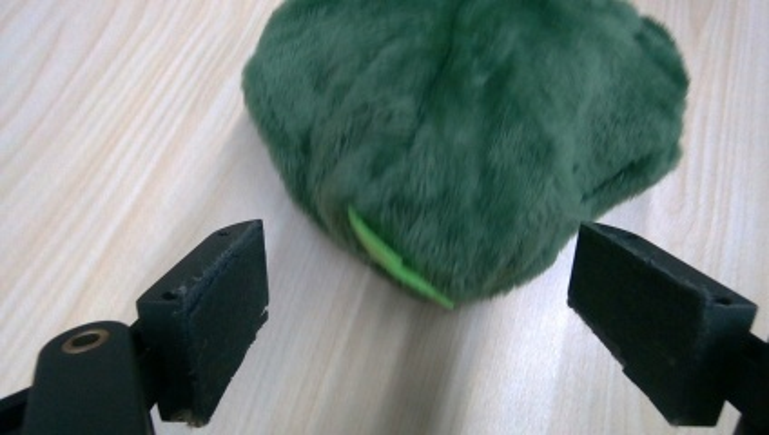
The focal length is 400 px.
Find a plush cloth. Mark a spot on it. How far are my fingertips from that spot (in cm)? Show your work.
Where the fingertips would meet: pixel (418, 243), depth ≈ 11.4 cm
Plush cloth: pixel (468, 120), depth ≈ 10.0 cm
Forward = object depth − fingertip depth = 10.0 − 11.4 = -1.4 cm
Right of the fingertips ≈ 1.2 cm
Down from the fingertips ≈ -3.2 cm
Total distance = √(forward² + right² + down²) = √((-1.4)² + 1.2² + (-3.2)²) = 3.7 cm
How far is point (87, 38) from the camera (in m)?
0.20
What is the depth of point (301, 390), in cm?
14.3
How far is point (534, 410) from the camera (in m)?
0.14
